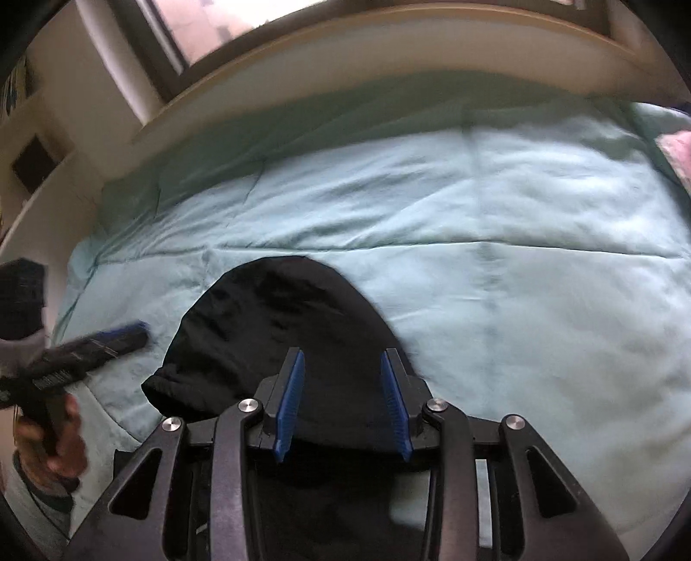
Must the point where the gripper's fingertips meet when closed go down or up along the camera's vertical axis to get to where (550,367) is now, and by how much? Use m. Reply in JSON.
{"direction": "down", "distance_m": 0.029}

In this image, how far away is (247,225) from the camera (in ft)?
1.165

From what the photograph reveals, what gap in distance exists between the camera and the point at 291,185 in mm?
368

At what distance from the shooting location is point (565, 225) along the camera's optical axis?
0.213 meters

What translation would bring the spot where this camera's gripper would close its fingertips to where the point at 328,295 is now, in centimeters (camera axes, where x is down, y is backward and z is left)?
(-3.1, -11.2, 1.6)

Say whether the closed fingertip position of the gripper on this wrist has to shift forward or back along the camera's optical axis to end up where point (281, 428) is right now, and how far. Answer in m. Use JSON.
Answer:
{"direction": "back", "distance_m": 0.059}

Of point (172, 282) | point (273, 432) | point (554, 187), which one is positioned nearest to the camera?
point (273, 432)

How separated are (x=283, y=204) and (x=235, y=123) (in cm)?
30.1

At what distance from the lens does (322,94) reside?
0.406 metres

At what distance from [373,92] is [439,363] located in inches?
17.07

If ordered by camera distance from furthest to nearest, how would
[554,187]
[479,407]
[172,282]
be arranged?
[172,282] > [554,187] > [479,407]

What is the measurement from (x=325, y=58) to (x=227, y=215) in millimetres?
341

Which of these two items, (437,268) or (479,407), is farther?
(437,268)

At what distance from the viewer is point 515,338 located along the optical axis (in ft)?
0.631

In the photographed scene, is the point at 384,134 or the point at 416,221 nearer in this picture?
the point at 416,221

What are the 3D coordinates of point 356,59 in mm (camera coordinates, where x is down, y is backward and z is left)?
(-412, -351, -22)

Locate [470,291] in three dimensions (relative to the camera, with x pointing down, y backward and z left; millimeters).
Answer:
(3, -227, -115)

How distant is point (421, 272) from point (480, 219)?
3.66 inches

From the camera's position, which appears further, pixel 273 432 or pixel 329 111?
pixel 329 111

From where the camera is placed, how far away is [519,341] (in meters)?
0.189

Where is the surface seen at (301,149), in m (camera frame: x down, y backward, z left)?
(-0.237, -0.408, 0.074)

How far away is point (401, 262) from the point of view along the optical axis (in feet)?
0.858

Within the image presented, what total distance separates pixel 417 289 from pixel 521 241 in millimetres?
124

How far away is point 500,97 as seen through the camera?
0.303 meters

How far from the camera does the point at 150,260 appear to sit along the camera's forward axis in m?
0.415

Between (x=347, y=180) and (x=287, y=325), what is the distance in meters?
0.209

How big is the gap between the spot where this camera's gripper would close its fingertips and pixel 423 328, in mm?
117
